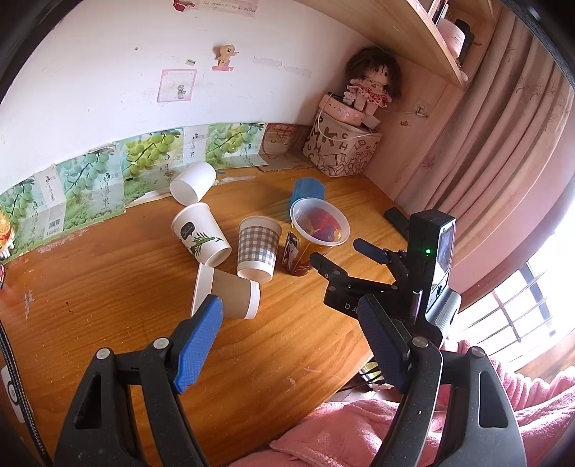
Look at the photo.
Point column 326, row 225 is how far from point column 310, row 108, in inches?
=> 16.5 inches or so.
Does the camera see point column 424, row 247 from a shorter distance than point column 214, row 145?
=> Yes.
Which sits closer to the camera, point column 310, row 108 or point column 345, row 299, in this frame?
=> Point column 345, row 299, I think.
Which of point column 476, row 207 or point column 210, row 363 is the shorter distance from the camera?
=> It looks like point column 210, row 363 is nearer.
How far from the camera would you say point column 326, row 225 is, in inches?
=> Point column 326, row 225 sits about 13.1 inches away.
